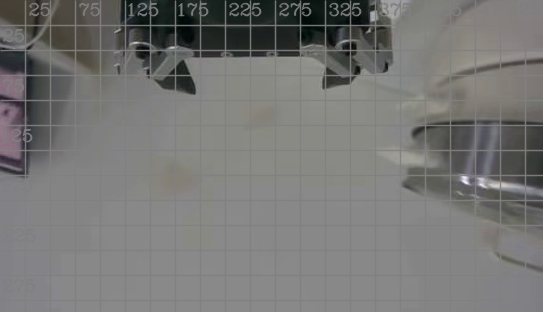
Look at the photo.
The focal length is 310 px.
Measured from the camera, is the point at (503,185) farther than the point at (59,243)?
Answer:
No
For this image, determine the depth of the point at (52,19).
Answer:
Approx. 572 mm
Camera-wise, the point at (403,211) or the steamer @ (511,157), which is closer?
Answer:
The steamer @ (511,157)
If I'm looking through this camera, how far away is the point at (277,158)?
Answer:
Approx. 700 mm
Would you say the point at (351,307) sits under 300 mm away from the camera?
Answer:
No
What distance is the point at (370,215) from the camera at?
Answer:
Approx. 690 mm
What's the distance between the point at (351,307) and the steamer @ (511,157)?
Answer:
Approx. 516 mm
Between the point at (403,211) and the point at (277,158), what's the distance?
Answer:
Approx. 304 mm
